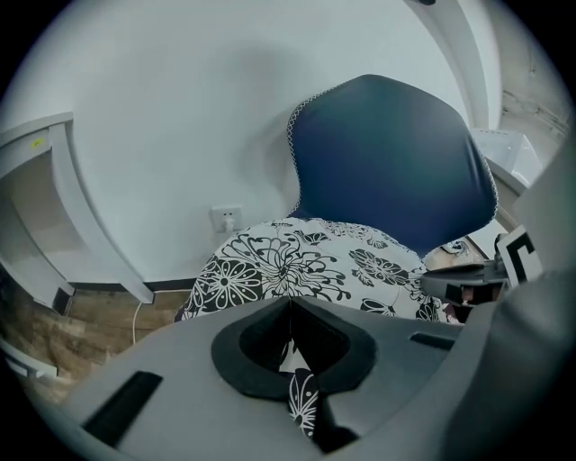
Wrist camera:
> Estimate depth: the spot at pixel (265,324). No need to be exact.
71 mm
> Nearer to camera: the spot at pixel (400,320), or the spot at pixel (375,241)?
the spot at pixel (400,320)
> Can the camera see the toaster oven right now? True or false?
false
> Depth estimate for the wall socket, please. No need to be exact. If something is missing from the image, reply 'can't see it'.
367 mm
